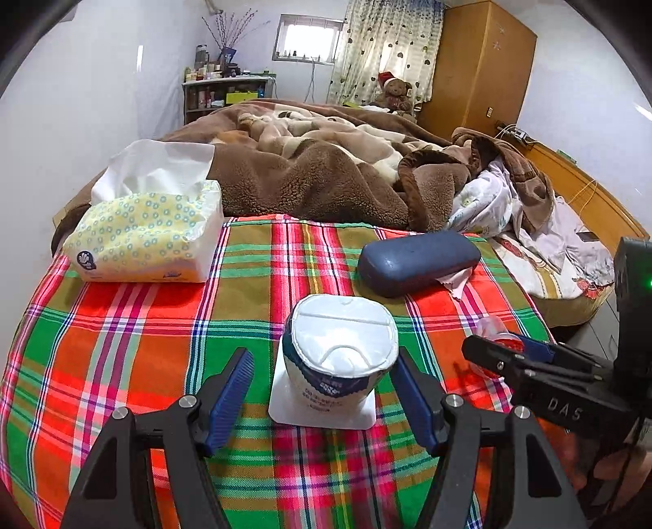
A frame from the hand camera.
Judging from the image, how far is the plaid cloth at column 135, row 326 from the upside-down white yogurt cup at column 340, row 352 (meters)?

0.15

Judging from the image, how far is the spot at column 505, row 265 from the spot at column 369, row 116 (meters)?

1.18

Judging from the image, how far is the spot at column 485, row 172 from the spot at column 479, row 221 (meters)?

0.31

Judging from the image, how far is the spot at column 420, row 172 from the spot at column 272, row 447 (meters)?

0.50

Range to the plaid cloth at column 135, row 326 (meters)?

0.14

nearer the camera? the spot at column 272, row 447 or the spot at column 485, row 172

spot at column 272, row 447

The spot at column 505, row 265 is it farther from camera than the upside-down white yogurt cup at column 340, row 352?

Yes

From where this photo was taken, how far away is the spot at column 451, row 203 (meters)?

0.41

